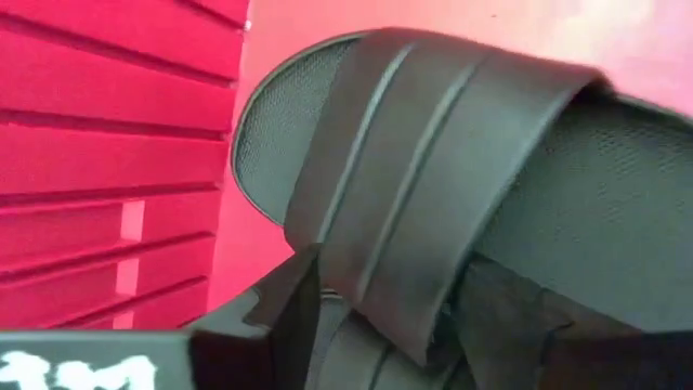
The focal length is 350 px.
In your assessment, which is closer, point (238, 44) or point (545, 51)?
point (545, 51)

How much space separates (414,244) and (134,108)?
131mm

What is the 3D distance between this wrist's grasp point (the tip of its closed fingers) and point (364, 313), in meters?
0.020

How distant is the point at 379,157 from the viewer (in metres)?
0.105

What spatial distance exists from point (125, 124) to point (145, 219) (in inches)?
1.80

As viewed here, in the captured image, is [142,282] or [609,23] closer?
[609,23]

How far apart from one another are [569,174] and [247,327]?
0.101 metres

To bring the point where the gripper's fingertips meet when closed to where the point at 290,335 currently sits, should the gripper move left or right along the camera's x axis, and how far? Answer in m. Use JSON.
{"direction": "left", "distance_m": 0.022}

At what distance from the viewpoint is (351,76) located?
11.9cm

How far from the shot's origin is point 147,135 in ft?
0.514

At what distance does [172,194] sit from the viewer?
17.6 cm

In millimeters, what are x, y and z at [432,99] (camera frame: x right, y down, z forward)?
(23, -26, 94)

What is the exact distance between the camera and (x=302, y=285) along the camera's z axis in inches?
2.97

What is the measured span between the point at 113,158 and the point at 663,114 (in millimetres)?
191

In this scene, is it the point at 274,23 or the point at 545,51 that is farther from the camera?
the point at 274,23

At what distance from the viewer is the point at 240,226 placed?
0.204m

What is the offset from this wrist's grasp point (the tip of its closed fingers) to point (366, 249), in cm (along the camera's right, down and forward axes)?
(-0.5, -0.3, -0.2)

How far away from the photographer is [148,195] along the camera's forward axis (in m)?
0.164

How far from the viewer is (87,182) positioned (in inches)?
5.43

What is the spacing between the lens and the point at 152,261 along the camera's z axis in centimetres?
17.4

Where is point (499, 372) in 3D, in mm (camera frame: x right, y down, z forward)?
(32, 36, 73)

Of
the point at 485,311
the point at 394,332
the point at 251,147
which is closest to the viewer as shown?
the point at 485,311

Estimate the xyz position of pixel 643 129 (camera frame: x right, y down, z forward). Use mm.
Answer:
(84, -19, 98)

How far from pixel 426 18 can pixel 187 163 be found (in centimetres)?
13.4

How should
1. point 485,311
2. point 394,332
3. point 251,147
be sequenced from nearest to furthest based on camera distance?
point 485,311 < point 394,332 < point 251,147

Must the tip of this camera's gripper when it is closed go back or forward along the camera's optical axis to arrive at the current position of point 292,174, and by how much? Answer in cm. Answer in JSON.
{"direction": "forward", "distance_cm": 5.3}

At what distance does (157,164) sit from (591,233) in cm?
17.6
